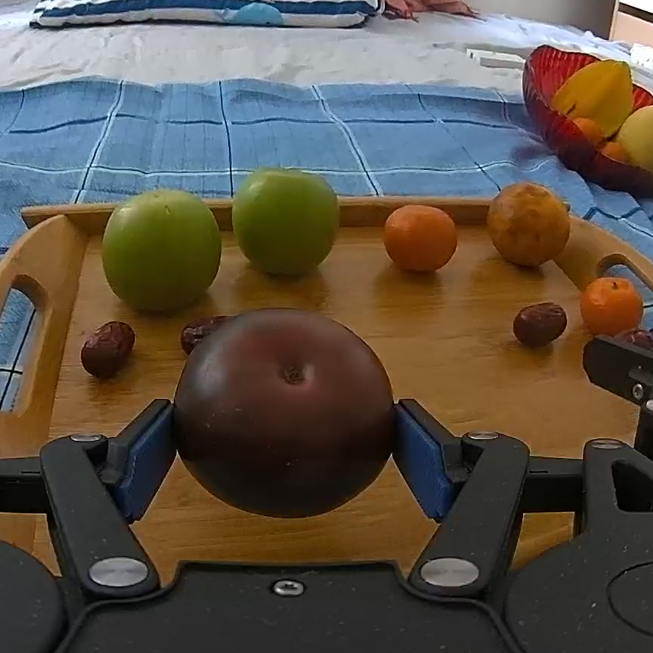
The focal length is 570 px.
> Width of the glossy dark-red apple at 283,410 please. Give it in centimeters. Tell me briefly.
The true width of the glossy dark-red apple at 283,410 is 5.6 centimeters.
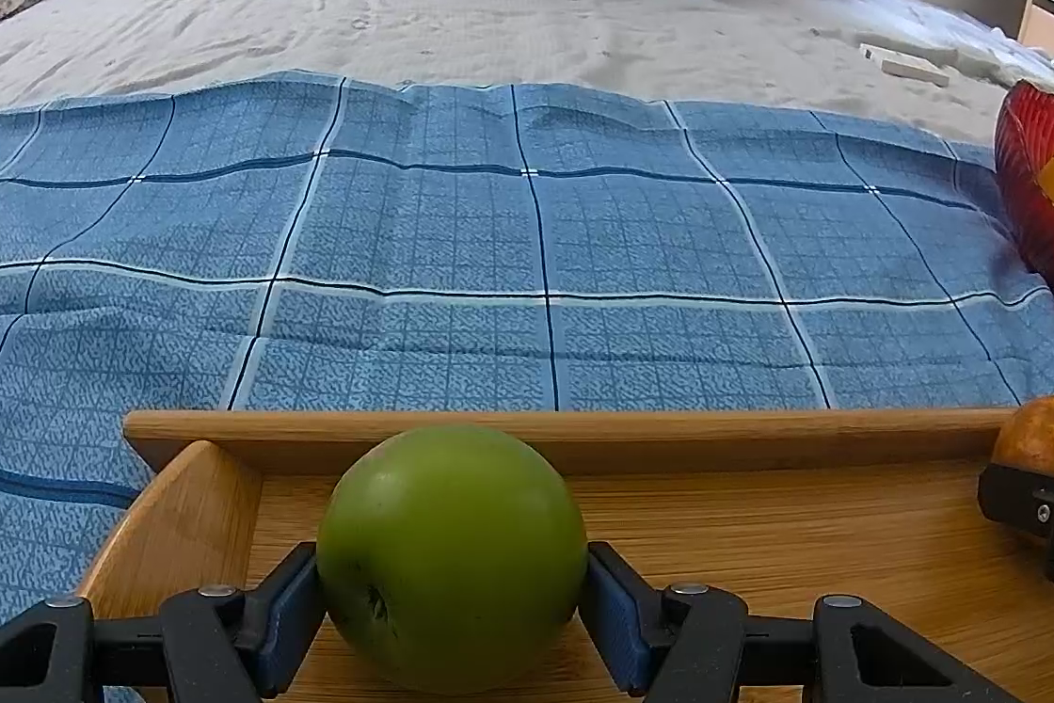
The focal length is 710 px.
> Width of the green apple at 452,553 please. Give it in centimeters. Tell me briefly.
The true width of the green apple at 452,553 is 5.3 centimeters.
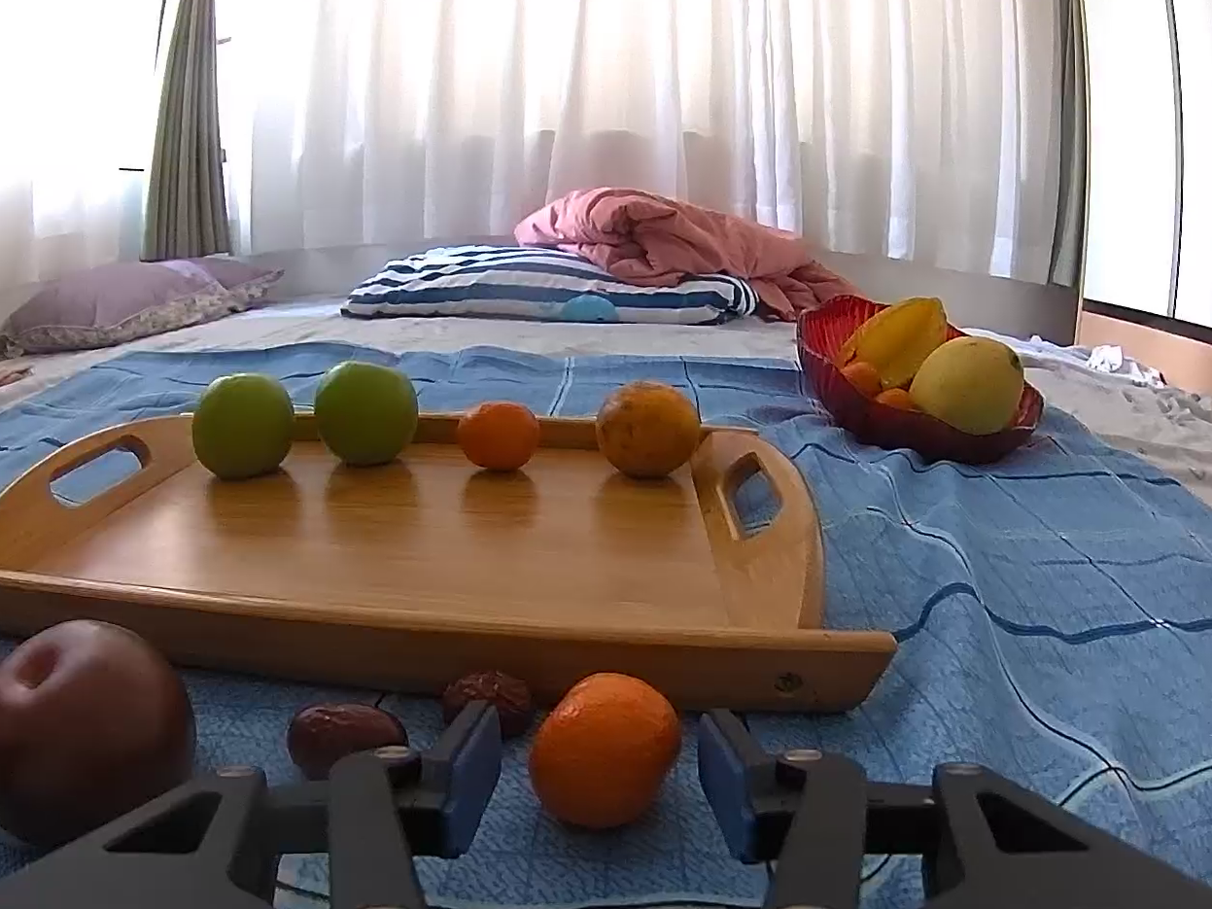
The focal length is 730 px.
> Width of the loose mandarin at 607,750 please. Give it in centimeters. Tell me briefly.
The true width of the loose mandarin at 607,750 is 3.0 centimeters.
